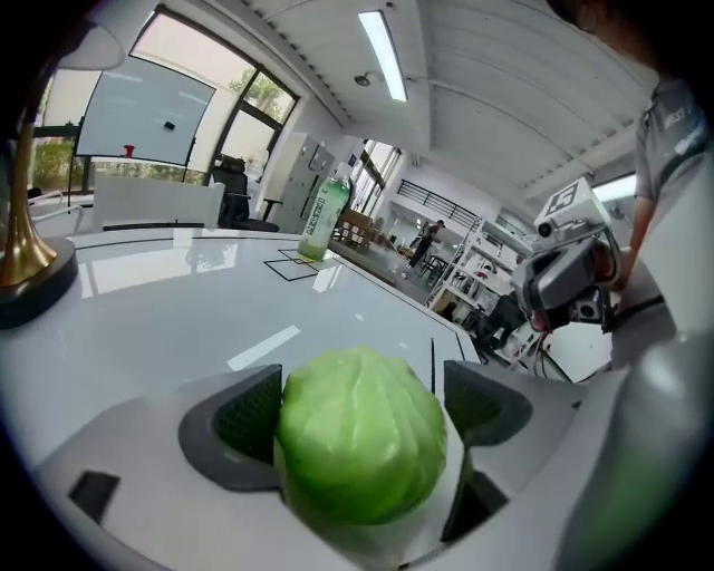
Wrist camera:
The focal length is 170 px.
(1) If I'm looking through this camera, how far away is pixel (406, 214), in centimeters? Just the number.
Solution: 515.2
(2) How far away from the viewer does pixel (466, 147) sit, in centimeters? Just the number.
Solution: 193.0
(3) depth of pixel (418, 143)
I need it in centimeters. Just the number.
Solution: 234.0
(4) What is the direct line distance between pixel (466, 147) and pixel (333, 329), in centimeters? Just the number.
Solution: 327.8
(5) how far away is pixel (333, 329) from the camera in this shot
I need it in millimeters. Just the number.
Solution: 191
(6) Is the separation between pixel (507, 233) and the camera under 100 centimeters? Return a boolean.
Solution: false
